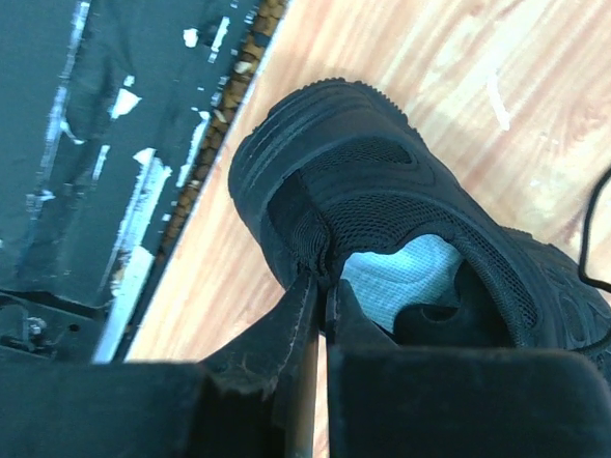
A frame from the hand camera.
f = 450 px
- Determine whether point 54,43 is positioned at a distance of less than 30 centimetres from the camera. Answer in JSON.
- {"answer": true}
- Determine whether point 106,35 is positioned at a distance of less than 40 centimetres from the camera. Answer in JSON.
- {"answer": true}
- Determine whether point 215,154 is positioned at a distance of less than 37 centimetres from the camera. Answer in JSON.
- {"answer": true}
- Determine whether point 373,237 is positioned at a distance of less than 30 centimetres from the camera. Answer in JSON.
- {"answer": true}
- Determine whether point 157,127 is positioned at a distance of less than 50 centimetres from the camera. Answer in JSON.
- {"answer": true}
